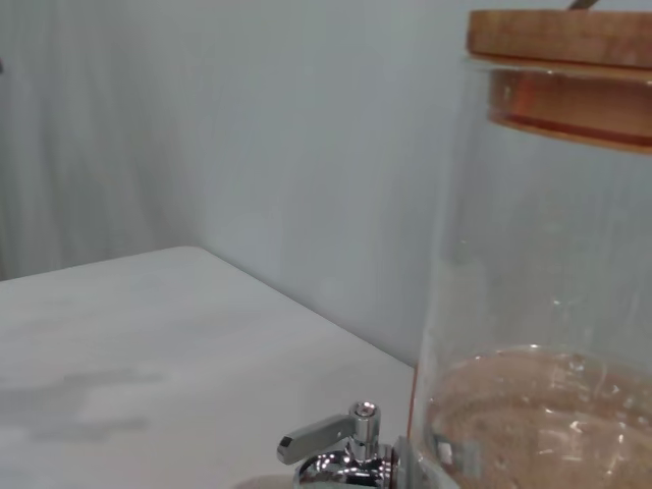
Which has the larger distance to the camera, the faucet or pixel (170,54)? Not visible? Then just say "unknown".

Pixel (170,54)

Relative to pixel (289,152), how far back does pixel (106,215) sit in cm? A rough figure will do.

42 cm

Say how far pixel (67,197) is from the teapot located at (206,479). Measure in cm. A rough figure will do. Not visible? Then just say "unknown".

unknown

